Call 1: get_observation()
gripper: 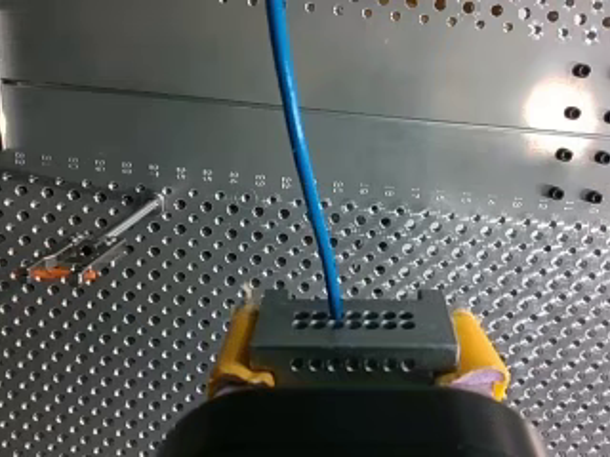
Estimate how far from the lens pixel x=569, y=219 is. About 43.7 centimeters
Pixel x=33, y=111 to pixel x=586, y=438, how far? About 52.6 centimeters
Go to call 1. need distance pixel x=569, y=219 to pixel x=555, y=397 About 16.0 centimeters
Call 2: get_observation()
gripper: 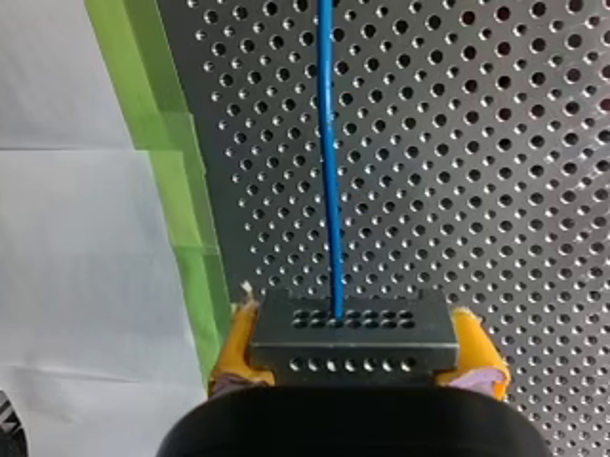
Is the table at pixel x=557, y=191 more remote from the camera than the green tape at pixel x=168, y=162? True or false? False
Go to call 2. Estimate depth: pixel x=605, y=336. About 41.7 centimeters
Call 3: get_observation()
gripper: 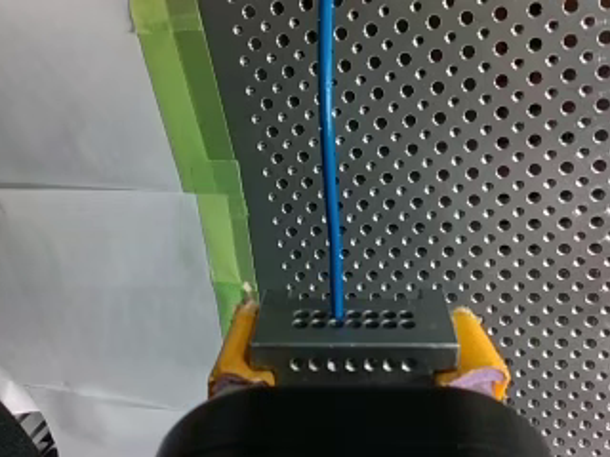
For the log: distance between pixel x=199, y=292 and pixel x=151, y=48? About 20.3 centimeters
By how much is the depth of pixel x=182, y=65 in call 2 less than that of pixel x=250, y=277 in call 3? 8.2 centimeters
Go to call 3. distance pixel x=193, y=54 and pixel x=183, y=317 About 23.4 centimeters
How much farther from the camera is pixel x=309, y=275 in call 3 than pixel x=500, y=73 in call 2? 11.3 centimeters
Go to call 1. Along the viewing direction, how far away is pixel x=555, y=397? About 48.2 centimeters
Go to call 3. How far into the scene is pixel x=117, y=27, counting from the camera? About 42.2 centimeters
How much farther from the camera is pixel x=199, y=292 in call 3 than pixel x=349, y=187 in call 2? 9.6 centimeters
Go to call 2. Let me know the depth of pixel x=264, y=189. About 42.8 centimeters
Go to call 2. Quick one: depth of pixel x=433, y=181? About 39.3 centimeters
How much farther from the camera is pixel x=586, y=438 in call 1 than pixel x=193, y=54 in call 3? 7.8 centimeters
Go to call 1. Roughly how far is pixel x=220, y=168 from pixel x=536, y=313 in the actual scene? About 28.1 centimeters
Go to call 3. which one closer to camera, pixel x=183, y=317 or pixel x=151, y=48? Pixel x=151, y=48
